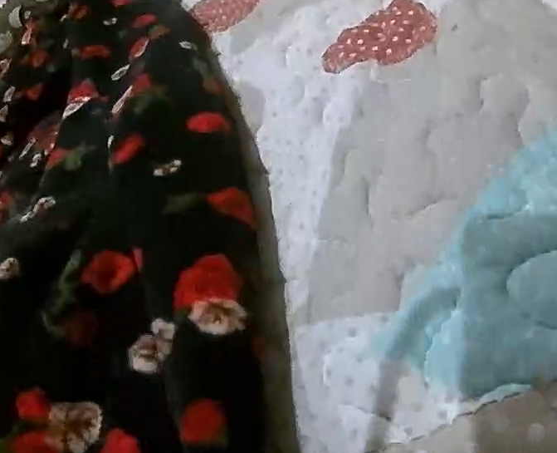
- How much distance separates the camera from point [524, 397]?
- approx. 82 mm
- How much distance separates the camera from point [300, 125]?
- approx. 159 mm
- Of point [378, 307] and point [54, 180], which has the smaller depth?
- point [378, 307]
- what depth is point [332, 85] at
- approx. 164 mm
